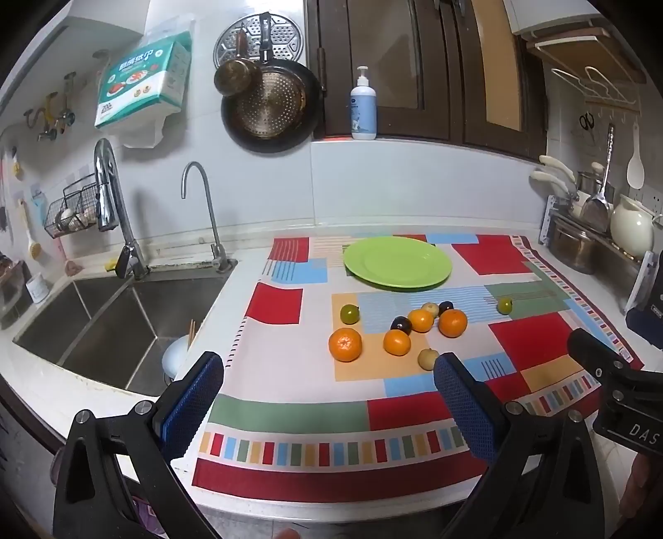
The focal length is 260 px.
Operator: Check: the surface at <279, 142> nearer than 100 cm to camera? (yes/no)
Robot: yes
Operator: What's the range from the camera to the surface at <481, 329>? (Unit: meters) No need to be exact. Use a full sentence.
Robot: Looking through the camera, the surface at <481, 329> is about 0.33 m away.
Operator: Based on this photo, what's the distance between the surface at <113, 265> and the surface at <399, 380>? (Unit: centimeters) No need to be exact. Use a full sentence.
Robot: The distance separating the surface at <113, 265> and the surface at <399, 380> is roughly 85 cm.
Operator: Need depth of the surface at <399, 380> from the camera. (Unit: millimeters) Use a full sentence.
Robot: The depth of the surface at <399, 380> is 273 mm.
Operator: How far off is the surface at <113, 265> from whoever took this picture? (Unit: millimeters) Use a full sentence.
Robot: From the viewpoint of this photo, the surface at <113, 265> is 595 mm away.
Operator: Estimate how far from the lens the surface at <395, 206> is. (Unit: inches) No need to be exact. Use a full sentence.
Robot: The estimated depth of the surface at <395, 206> from the camera is 23 in.
